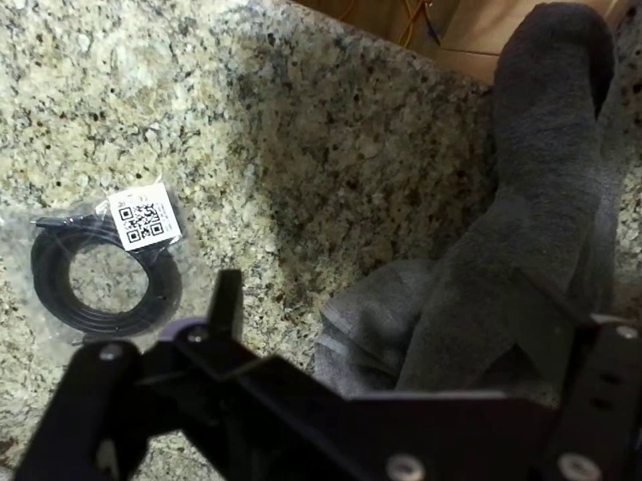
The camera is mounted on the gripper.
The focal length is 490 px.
Estimate the distance from the camera to the grey towel seen at (537, 168). Answer in cm. Number only.
=> 36.6
Estimate the distance from the camera to the granite counter seen at (156, 86). Answer in cm. Number only.
=> 39.6
Estimate the distance from the camera to the spot at pixel (505, 33). Answer in cm. Number only.
=> 40.5
Estimate the distance from the camera to the spot at pixel (604, 288). Answer in cm. Number only.
=> 42.9
Estimate the distance from the camera to the spot at pixel (386, 122). Answer in cm. Number only.
=> 40.9
Estimate the distance from the camera to the spot at pixel (289, 311). Answer in cm. Number only.
=> 47.6
